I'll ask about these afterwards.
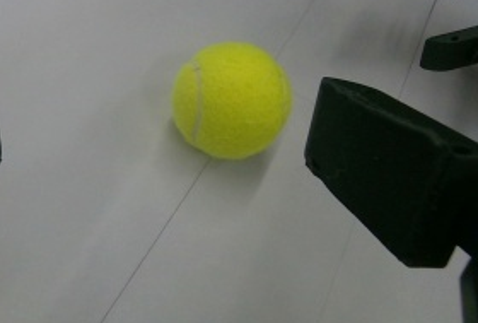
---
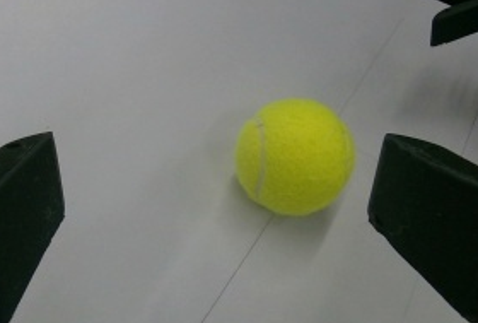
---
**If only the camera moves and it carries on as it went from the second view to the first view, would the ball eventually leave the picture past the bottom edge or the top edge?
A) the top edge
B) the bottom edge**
A

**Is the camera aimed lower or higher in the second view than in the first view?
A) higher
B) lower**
A

